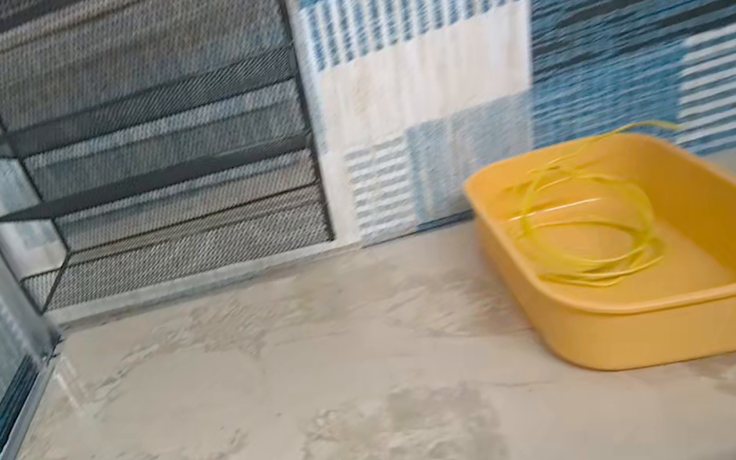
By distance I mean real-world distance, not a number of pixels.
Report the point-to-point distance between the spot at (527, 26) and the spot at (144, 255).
roughly 46.9 cm

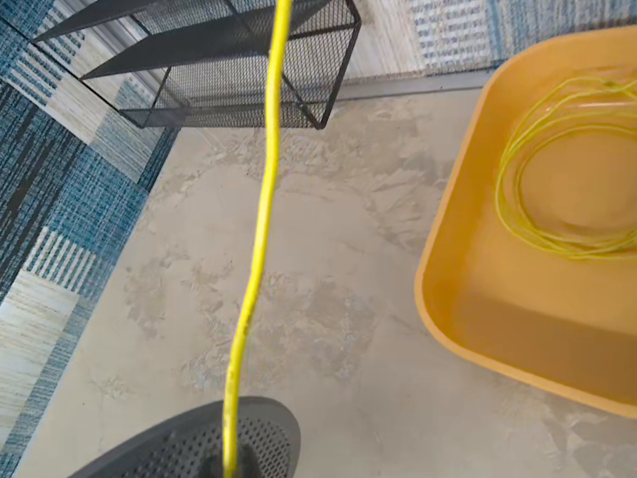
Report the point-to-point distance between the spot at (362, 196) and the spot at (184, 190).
roughly 29.0 cm

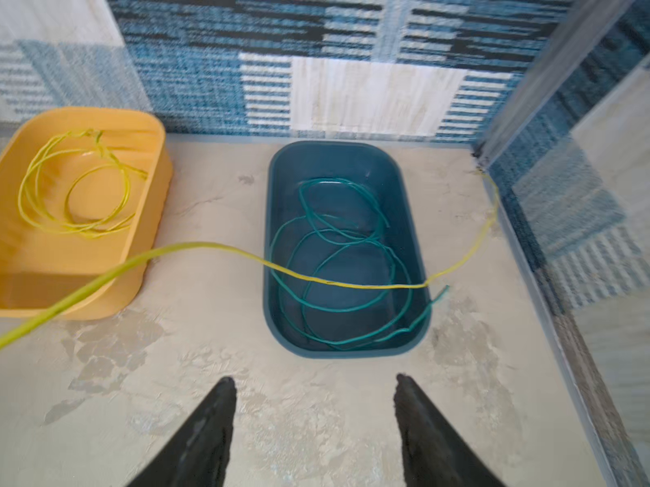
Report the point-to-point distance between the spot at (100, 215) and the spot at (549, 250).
roughly 61.4 cm

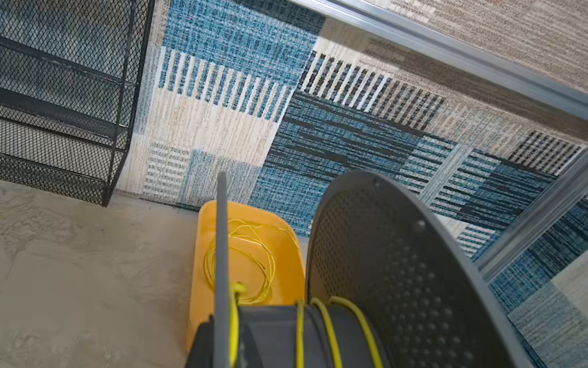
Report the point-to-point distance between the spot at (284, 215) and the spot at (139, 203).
roughly 28.1 cm

